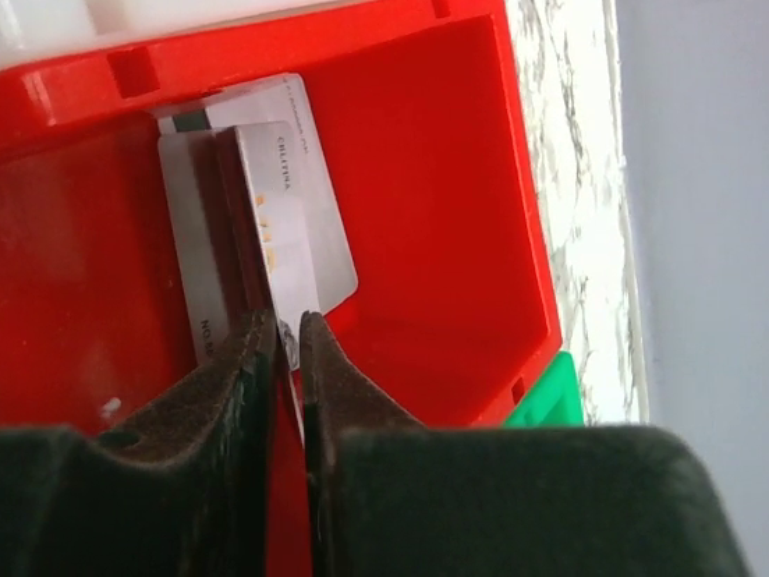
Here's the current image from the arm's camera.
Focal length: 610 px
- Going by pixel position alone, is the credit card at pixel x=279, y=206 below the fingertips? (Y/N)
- N.
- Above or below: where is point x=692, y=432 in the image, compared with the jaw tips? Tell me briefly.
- In the image, point x=692, y=432 is below the jaw tips.
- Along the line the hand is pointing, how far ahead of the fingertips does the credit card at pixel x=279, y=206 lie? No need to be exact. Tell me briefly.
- Close to 0.06 m.
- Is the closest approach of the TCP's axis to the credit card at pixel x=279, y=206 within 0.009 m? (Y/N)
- N
